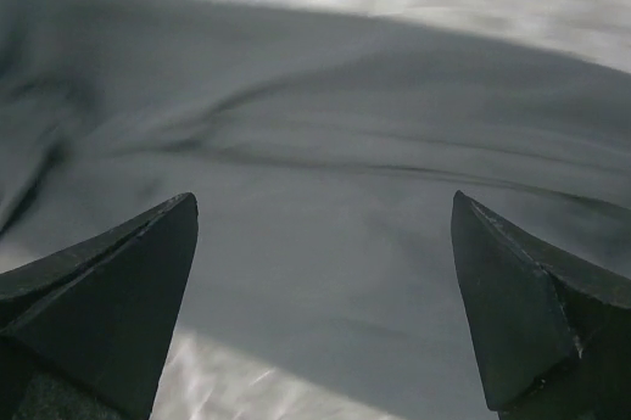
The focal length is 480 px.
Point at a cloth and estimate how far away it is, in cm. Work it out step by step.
Position in the image: (324, 136)
Edges: (287, 367), (349, 17)
Size in the image = sqrt((349 - 287)^2 + (367 - 17)^2) = 355 px
Actual size: about 21.2 cm
Depth = focal length * actual size / size in the image = 480 * 21.2 / 355 = 28.7 cm
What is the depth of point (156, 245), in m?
0.116
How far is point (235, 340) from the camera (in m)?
0.300
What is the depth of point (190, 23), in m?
0.292
